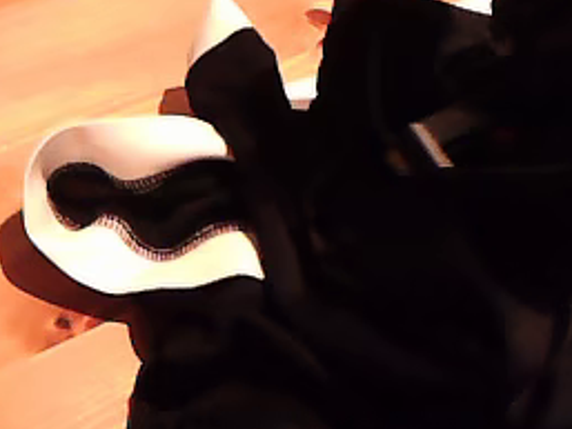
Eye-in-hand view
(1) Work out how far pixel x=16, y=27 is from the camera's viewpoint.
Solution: 49 centimetres.
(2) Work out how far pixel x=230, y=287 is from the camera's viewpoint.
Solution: 37 centimetres.
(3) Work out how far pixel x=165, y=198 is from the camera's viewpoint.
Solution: 40 centimetres.
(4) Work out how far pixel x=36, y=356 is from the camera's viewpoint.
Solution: 37 centimetres.
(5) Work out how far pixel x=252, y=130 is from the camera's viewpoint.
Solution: 41 centimetres.
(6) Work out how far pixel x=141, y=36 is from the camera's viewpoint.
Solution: 49 centimetres.
